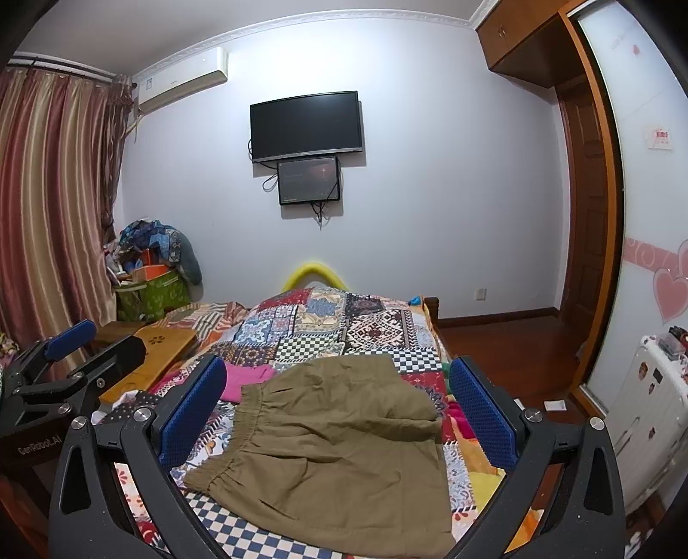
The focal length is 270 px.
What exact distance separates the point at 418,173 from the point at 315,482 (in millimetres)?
1749

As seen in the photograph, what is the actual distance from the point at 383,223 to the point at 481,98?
4.156 ft

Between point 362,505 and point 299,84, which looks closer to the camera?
point 362,505

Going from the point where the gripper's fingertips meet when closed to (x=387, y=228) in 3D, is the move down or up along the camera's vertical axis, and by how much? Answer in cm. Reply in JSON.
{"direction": "up", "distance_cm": 41.3}

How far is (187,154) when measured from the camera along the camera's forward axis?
1.616 meters

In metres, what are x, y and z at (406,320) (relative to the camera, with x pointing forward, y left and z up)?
(0.833, -0.227, -0.113)

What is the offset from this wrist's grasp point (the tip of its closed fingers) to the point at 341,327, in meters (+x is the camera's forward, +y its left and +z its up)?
(0.727, -0.014, -0.098)

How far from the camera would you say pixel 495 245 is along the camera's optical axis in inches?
67.38

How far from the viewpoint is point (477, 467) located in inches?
13.24

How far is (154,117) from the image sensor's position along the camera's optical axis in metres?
1.510

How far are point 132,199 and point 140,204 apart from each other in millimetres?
129

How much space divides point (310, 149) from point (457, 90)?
3.857ft

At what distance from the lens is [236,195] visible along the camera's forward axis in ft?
5.589

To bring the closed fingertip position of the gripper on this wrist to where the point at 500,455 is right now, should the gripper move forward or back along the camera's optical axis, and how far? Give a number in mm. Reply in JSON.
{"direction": "back", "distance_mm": 66}

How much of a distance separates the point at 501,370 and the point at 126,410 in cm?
173.4

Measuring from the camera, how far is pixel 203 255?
1839 millimetres

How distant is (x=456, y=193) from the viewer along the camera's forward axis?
1.620 m

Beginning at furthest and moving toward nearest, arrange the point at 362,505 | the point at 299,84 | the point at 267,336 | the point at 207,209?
the point at 207,209 > the point at 299,84 > the point at 267,336 > the point at 362,505

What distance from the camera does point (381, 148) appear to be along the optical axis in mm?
1562

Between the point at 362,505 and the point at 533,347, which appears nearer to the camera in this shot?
the point at 362,505

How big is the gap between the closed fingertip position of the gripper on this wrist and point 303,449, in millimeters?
318

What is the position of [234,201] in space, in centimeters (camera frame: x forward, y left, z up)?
(171.6, 71.5, 59.2)

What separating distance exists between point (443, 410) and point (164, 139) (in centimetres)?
242.8

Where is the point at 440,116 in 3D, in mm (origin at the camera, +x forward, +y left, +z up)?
(1459, -720, 1161)

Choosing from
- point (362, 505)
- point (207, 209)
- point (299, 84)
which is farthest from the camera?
point (207, 209)

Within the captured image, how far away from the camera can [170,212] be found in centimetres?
174.7
